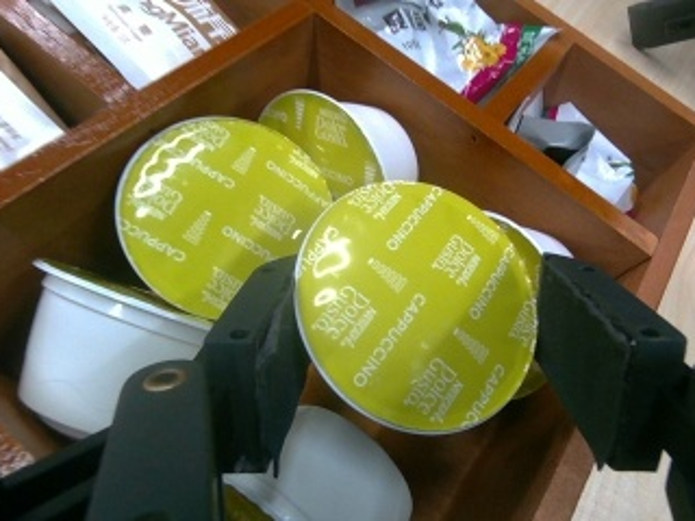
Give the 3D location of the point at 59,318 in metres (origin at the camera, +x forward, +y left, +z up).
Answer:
(0.094, 0.055, -0.011)

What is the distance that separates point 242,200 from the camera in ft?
0.396

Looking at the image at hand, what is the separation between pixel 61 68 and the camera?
11.7cm

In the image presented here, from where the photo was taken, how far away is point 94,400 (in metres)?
0.092

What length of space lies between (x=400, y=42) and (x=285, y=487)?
136mm

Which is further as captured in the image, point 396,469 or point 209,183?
point 209,183

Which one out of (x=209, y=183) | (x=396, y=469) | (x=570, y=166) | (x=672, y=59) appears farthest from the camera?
(x=672, y=59)

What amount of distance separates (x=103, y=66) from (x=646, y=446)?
0.452 feet

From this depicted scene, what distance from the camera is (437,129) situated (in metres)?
0.140

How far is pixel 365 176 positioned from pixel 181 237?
1.93 inches

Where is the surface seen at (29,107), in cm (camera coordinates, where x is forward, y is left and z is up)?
(12.4, 8.1, 3.9)

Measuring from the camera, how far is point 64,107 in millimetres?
127

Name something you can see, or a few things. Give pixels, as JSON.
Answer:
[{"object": "cappuccino capsule", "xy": [413, 305]}]

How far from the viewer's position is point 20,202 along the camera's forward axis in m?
0.099

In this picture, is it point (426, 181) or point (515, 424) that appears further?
point (426, 181)

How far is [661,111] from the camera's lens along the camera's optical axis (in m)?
0.152

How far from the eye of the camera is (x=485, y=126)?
0.132 metres

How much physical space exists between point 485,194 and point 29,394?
124 millimetres
